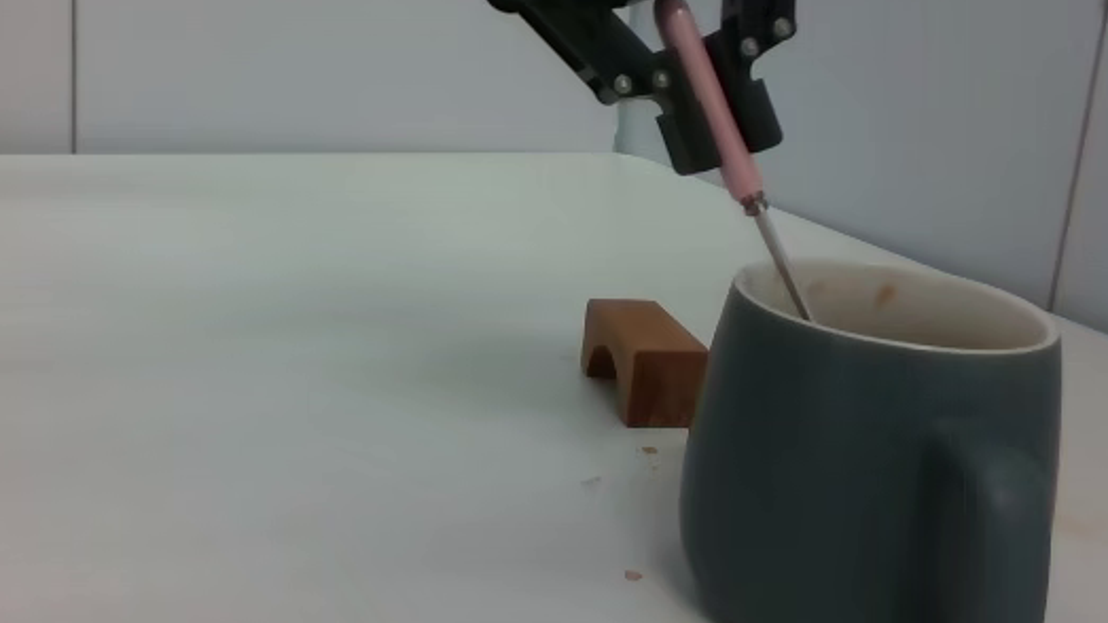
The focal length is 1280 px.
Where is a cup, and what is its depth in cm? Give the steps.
Location: (873, 454)
Endpoints: (687, 458), (1054, 501)
Apparent size = √((1054 - 687)² + (501 - 458)²) = 370 px
Real size ≈ 8.7 cm
Distance = focal length · real size / apparent size = 1280 · 8.7 / 370 = 30.1 cm
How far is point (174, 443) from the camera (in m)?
0.414
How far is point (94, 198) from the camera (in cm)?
71.5
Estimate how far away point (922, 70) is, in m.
0.731
